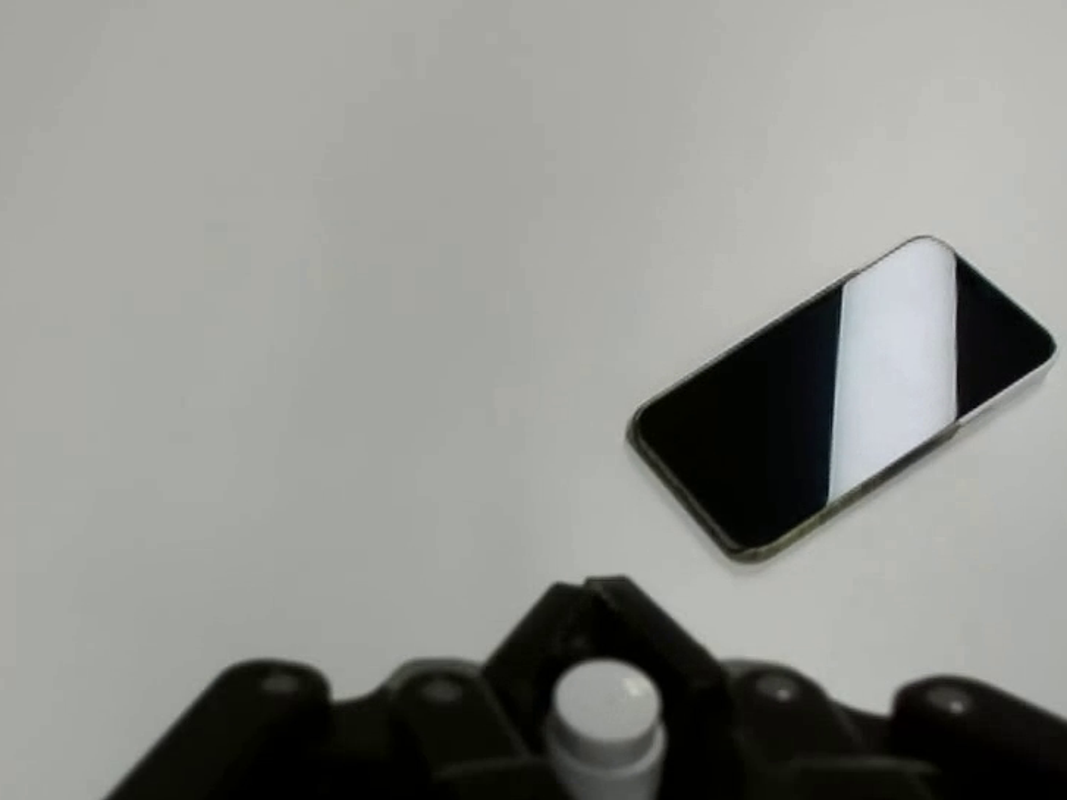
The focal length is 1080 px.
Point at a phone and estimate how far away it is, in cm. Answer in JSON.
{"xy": [844, 391], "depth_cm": 40.5}
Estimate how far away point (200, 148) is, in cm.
51.4
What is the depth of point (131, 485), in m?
0.44
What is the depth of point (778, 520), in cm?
38.6
